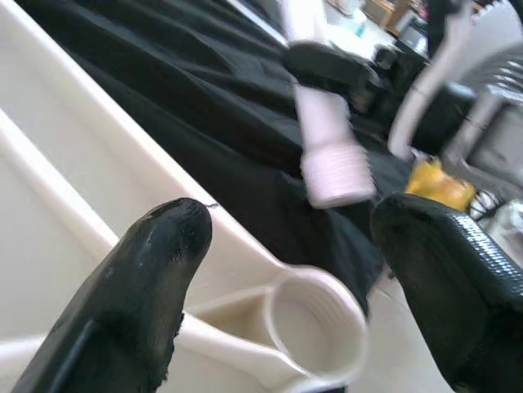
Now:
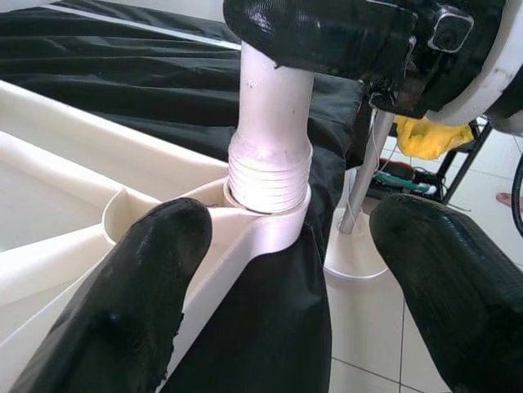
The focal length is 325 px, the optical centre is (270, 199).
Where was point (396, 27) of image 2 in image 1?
moved
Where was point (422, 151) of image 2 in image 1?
hidden
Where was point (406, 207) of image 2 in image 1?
on the gripper
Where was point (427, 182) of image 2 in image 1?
hidden
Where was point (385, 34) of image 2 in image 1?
moved
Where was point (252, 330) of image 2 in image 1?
out of view
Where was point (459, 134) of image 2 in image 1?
hidden
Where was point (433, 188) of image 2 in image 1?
hidden
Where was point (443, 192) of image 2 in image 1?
hidden
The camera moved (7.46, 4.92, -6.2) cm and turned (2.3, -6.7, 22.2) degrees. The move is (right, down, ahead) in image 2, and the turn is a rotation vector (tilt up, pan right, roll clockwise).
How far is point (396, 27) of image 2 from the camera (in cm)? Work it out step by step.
Match in image 1: it moved, so can't triangulate
Depth by eye ≈ 10.0 cm
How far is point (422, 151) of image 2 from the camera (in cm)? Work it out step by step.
Match in image 1: hidden, so can't triangulate
Depth by eye ≈ 87.2 cm
